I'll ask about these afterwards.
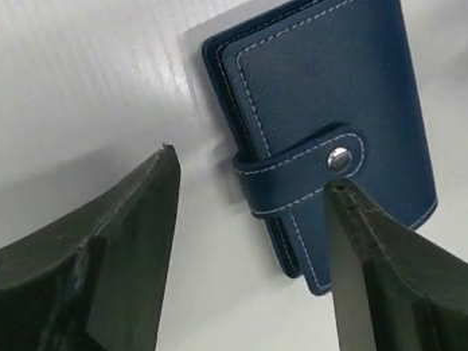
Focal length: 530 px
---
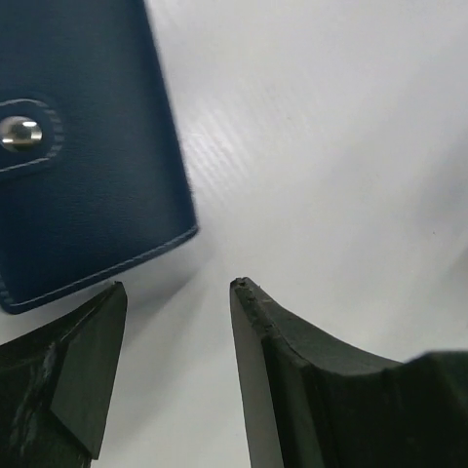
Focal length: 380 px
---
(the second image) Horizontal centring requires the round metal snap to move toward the right.
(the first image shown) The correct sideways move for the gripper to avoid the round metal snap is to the left.
